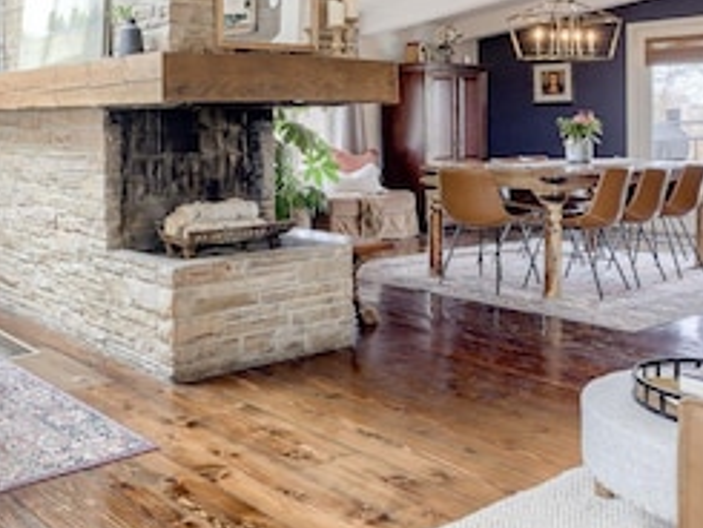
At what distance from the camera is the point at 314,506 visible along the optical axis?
264 cm

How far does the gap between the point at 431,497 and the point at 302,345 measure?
1.64 metres

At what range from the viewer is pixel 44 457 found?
2795mm

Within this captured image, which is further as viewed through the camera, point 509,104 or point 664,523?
point 509,104

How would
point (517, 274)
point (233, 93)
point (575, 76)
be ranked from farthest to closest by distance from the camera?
point (575, 76), point (517, 274), point (233, 93)

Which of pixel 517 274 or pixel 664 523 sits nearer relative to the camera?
pixel 664 523

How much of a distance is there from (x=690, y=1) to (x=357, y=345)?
634 cm

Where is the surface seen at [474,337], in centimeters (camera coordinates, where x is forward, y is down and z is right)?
(488, 37, 59)

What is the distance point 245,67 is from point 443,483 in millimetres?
1821

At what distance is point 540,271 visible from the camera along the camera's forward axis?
7.03 metres

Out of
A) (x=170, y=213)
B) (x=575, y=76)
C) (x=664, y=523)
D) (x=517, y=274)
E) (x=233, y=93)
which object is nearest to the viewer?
(x=664, y=523)

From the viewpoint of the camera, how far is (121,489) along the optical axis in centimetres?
263

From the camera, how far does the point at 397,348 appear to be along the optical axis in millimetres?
4568

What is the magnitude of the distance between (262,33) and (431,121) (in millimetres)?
5556

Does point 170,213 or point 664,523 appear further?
point 170,213

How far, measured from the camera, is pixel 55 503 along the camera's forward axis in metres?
2.49

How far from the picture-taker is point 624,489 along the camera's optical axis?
250 cm

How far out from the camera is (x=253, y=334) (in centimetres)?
407

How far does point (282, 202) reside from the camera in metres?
4.94

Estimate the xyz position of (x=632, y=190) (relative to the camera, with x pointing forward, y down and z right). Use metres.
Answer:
(6.57, -0.53, 1.83)

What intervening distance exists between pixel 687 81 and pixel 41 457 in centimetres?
820

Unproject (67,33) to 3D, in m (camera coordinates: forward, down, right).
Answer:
(4.33, -1.23, -1.51)

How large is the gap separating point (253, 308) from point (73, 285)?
1.08 meters
